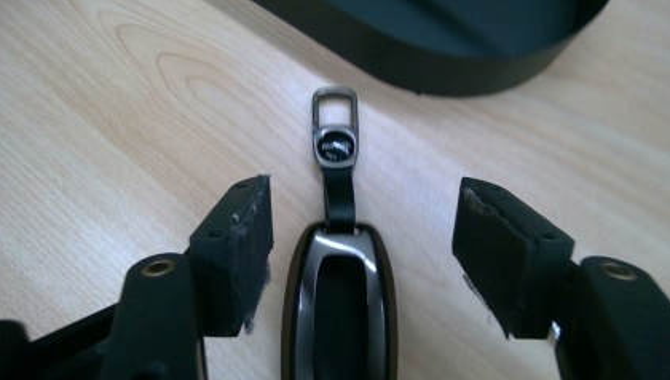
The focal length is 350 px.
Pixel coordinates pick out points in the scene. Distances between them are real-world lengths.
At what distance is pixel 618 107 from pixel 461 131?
0.271 feet

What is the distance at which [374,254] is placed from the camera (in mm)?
130

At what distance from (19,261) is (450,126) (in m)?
0.194

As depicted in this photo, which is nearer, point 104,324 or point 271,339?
point 104,324

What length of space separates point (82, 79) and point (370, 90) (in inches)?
5.57

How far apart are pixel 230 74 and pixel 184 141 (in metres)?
0.041

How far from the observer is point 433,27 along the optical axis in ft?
0.604

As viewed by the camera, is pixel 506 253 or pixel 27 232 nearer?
pixel 506 253

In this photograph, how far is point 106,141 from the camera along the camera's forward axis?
159 mm

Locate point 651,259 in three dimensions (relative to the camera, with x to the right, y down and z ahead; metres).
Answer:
(0.136, 0.030, 0.148)

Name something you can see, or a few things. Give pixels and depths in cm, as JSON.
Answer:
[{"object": "black oval tray", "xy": [444, 63], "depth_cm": 14.6}, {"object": "key fob", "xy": [340, 310], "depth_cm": 12.7}]

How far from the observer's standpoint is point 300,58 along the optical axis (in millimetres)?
176

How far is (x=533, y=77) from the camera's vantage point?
17.2 cm

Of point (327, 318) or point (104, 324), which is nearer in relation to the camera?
point (104, 324)

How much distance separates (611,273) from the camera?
2.53 inches

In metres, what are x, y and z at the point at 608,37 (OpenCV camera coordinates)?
(0.148, -0.083, 0.186)

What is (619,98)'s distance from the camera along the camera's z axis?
0.173m

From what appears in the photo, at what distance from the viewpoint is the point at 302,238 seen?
13.5 cm
